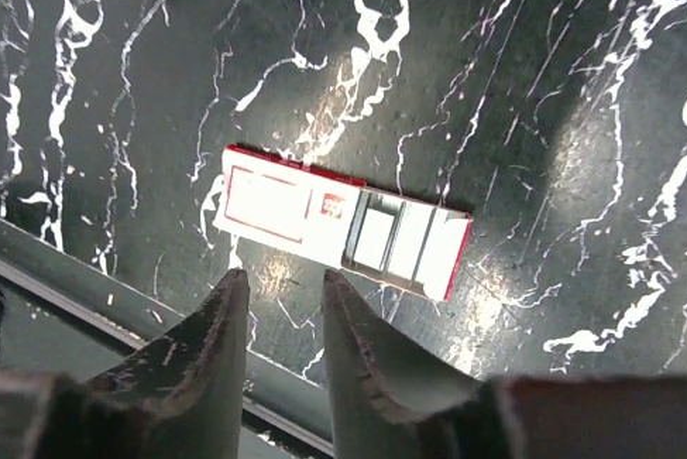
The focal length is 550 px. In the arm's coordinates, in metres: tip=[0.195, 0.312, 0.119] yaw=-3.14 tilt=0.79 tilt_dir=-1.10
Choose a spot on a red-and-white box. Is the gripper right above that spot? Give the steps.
Red-and-white box: at (342, 221)
Spot straight below the gripper: (386, 222)
Error right in the image ≈ -0.019 m
Error up in the image ≈ 0.000 m
Image right, in the arm's axes = (cos(yaw), sin(yaw)) = (cos(-3.14), sin(-3.14)) = (-1.000, -0.002)
Image up, in the arm's axes = (-sin(yaw), cos(yaw)) = (0.002, -1.000)
Move = error right · image right + error up · image up = -0.019 · (-1.000, -0.002) + 0.000 · (0.002, -1.000) = (0.019, 0.000) m
New position = tip + move = (0.195, 0.312) + (0.019, 0.000) = (0.214, 0.312) m
Distance to move = √(0.019² + 0.000²) = 0.019 m
Lined up (within 0.02 m)? 0.019 < 0.02, so yes
